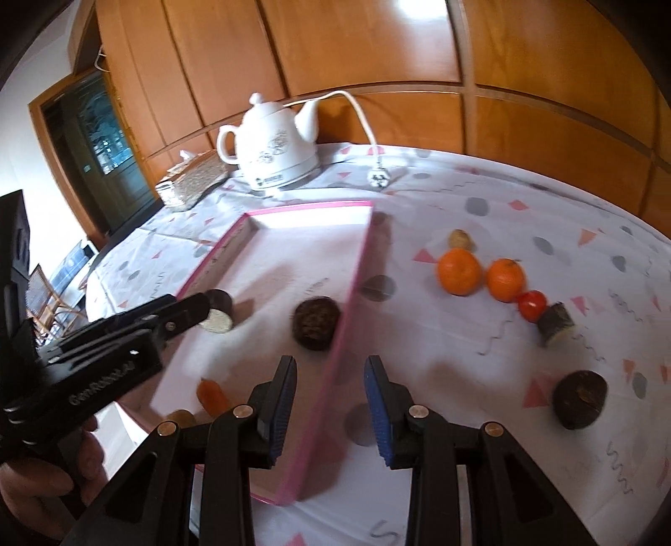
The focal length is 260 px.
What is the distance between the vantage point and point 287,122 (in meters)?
0.372

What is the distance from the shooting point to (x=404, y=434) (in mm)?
72

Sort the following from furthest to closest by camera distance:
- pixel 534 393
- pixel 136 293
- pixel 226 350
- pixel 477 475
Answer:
1. pixel 136 293
2. pixel 226 350
3. pixel 534 393
4. pixel 477 475

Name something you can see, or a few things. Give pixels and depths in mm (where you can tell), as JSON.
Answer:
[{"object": "small red tomato", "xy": [531, 305], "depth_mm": 168}, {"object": "small tan fruit", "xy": [460, 238], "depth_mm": 233}, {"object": "dark round fruit", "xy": [579, 399]}]

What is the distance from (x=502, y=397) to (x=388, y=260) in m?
0.167

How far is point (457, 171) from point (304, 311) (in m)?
0.362

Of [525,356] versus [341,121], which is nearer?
[525,356]

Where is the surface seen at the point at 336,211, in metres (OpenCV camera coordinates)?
(0.008, -0.100, 0.304)

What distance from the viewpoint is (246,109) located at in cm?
53.2

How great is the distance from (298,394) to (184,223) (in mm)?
487

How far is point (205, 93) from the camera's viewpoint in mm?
530

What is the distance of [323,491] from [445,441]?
4.38 inches

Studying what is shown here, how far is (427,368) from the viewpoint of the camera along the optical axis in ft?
0.567

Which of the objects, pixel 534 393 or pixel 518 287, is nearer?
pixel 534 393

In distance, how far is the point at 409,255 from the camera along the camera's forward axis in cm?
25.5

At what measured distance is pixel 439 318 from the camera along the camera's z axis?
0.199 meters

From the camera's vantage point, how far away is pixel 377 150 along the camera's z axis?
1.107ft

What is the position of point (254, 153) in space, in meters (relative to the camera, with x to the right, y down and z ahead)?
(-0.131, -0.243, 0.389)
